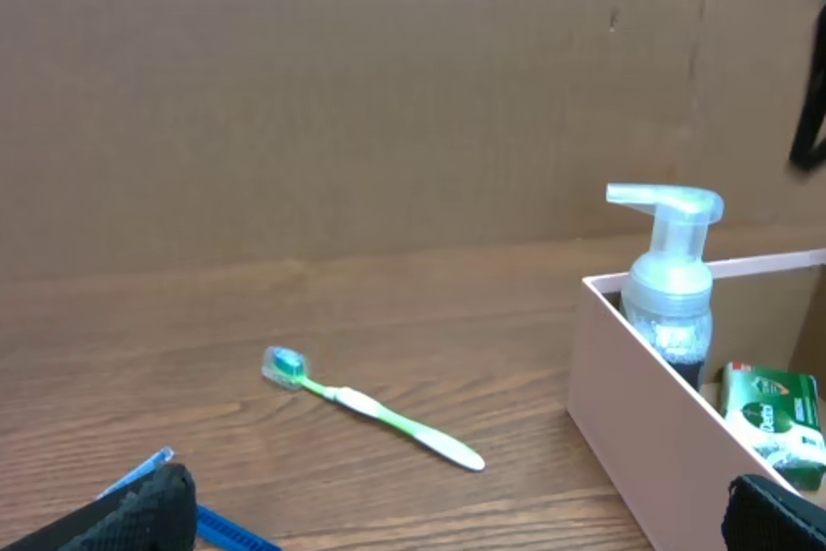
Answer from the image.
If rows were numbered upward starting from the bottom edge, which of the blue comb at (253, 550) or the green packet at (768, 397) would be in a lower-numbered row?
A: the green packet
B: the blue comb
B: the blue comb
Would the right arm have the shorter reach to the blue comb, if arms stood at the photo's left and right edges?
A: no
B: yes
A: no
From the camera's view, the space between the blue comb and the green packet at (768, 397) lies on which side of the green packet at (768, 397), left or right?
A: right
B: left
B: left
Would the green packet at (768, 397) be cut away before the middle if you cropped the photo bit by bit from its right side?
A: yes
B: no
A: yes
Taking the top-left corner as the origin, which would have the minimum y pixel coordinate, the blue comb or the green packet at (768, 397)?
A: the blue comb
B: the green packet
B: the green packet
